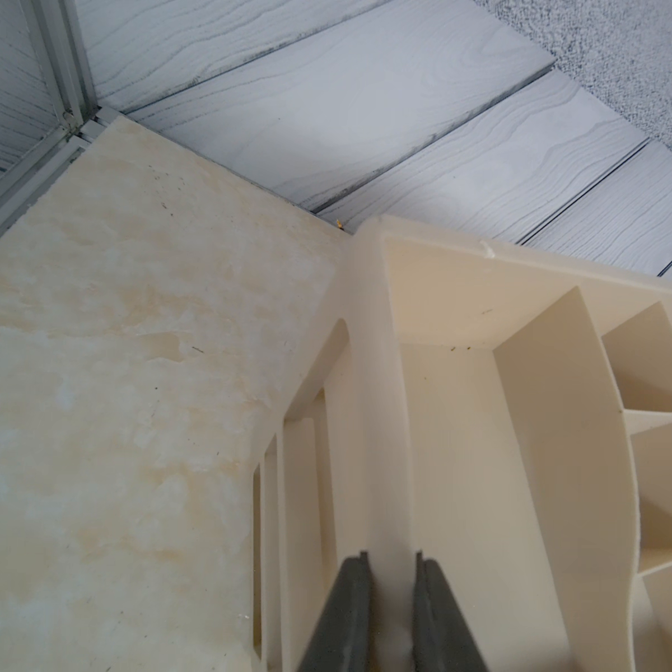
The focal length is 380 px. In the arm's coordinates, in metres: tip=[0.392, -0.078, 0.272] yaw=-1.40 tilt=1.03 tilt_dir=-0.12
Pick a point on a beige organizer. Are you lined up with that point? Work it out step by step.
Beige organizer: pixel (532, 418)
Going straight down, the gripper lands at: (379, 568)
Gap right in the image ≈ 0.091 m
Gap up in the image ≈ 0.058 m
Image right, in the arm's axes = (cos(yaw), sin(yaw)) = (cos(-1.40), sin(-1.40)) = (0.170, -0.985)
Image up, in the arm's axes = (-sin(yaw), cos(yaw)) = (0.985, 0.170)
Move = gap right × image right + gap up × image up = 0.091 × (0.170, -0.985) + 0.058 × (0.985, 0.170) = (0.073, -0.080) m
New position = tip + move = (0.392, -0.078) + (0.073, -0.080) = (0.465, -0.158) m
Distance to move = √(0.073² + (-0.080)²) = 0.108 m
Lined up (within 0.02 m)? 0.108 ≥ 0.02, so no
